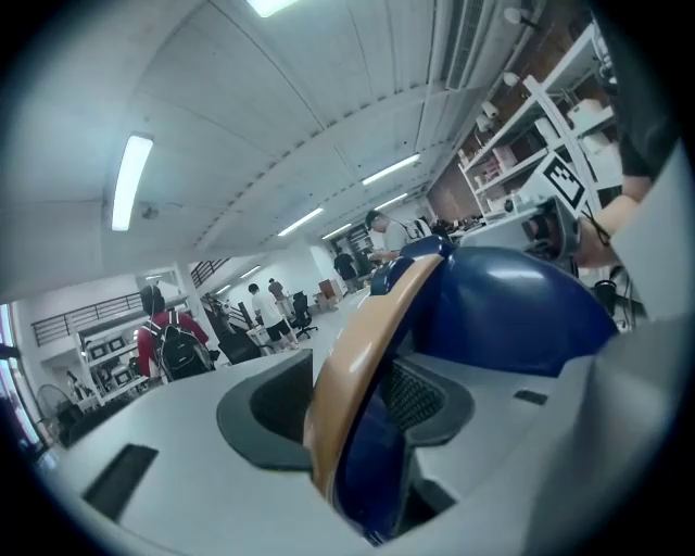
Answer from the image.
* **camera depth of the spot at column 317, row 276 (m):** 4.91
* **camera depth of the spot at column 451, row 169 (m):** 3.51
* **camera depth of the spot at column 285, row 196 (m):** 2.79
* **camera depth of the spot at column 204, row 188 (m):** 1.55
